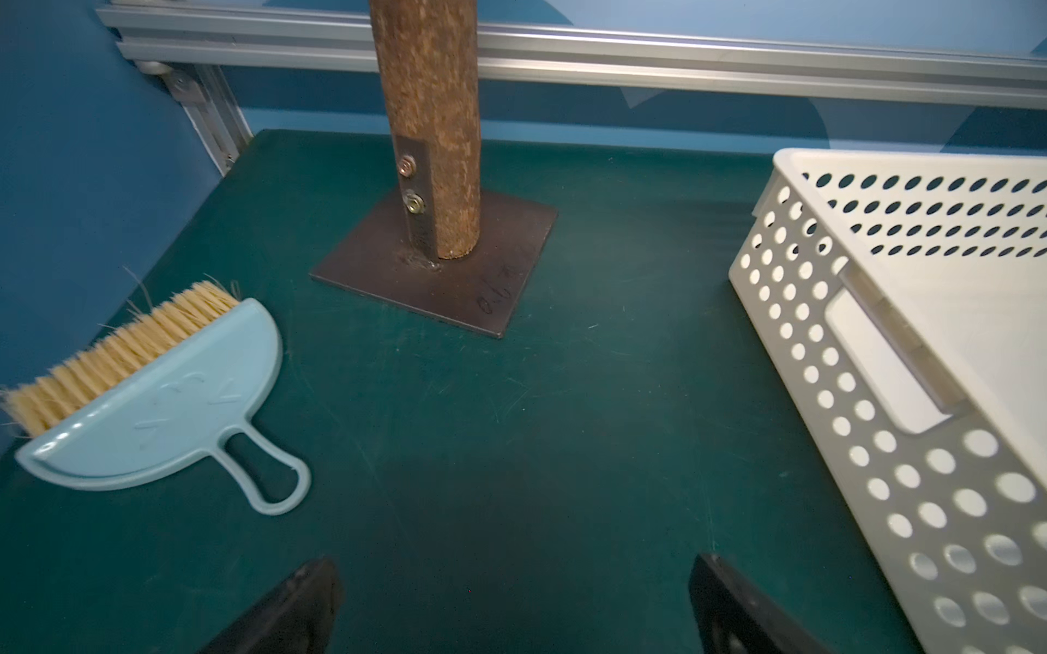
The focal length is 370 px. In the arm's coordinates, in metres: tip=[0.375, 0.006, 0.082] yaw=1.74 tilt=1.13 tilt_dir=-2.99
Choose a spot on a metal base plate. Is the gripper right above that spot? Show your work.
Metal base plate: pixel (443, 284)
Where the gripper would land: (509, 598)
Gap right in the picture ≈ -0.046 m
Gap up in the picture ≈ 0.168 m
Picture right, in the arm's axes = (cos(yaw), sin(yaw)) = (cos(1.74), sin(1.74)) = (-0.168, 0.986)
Picture up, in the arm's axes = (-sin(yaw), cos(yaw)) = (-0.986, -0.168)
Move = gap right × picture right + gap up × picture up = -0.046 × (-0.168, 0.986) + 0.168 × (-0.986, -0.168) = (-0.158, -0.074) m
Target = tip + move = (0.375, 0.006) + (-0.158, -0.074) = (0.217, -0.068) m
Distance to move = √((-0.158)² + (-0.074)²) = 0.174 m
Lined up (within 0.02 m)? 0.174 ≥ 0.02, so no
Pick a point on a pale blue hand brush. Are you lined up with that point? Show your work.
Pale blue hand brush: pixel (154, 396)
Where the gripper would land: (509, 598)
Gap right in the picture ≈ -0.182 m
Gap up in the picture ≈ 0.081 m
Picture right, in the arm's axes = (cos(yaw), sin(yaw)) = (cos(1.74), sin(1.74)) = (-0.168, 0.986)
Picture up, in the arm's axes = (-sin(yaw), cos(yaw)) = (-0.986, -0.168)
Move = gap right × picture right + gap up × picture up = -0.182 × (-0.168, 0.986) + 0.081 × (-0.986, -0.168) = (-0.049, -0.193) m
Target = tip + move = (0.375, 0.006) + (-0.049, -0.193) = (0.326, -0.187) m
Distance to move = √((-0.049)² + (-0.193)²) = 0.199 m
Lined up (within 0.02 m)? 0.199 ≥ 0.02, so no
